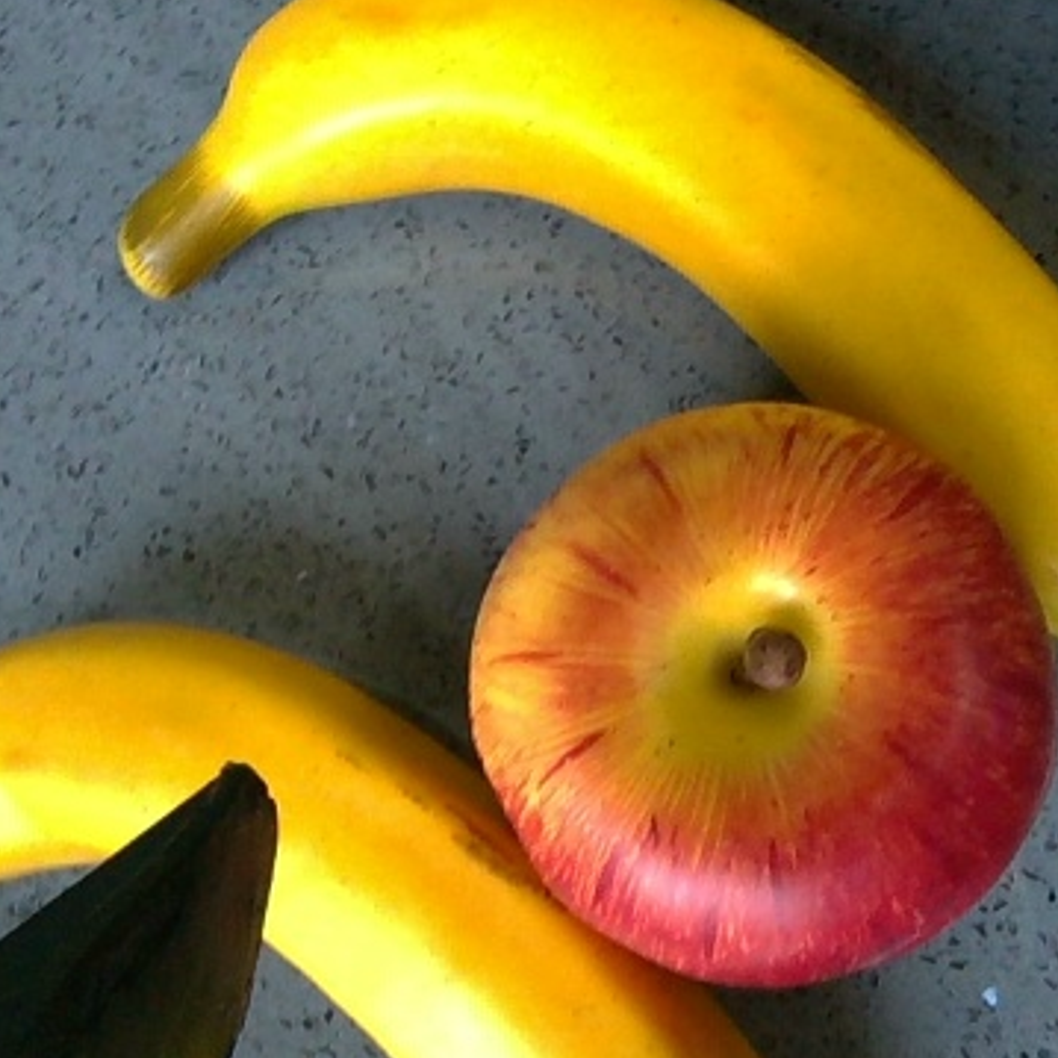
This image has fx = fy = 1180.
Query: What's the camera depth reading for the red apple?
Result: 13.6 cm
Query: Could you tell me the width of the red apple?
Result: 6.7 cm
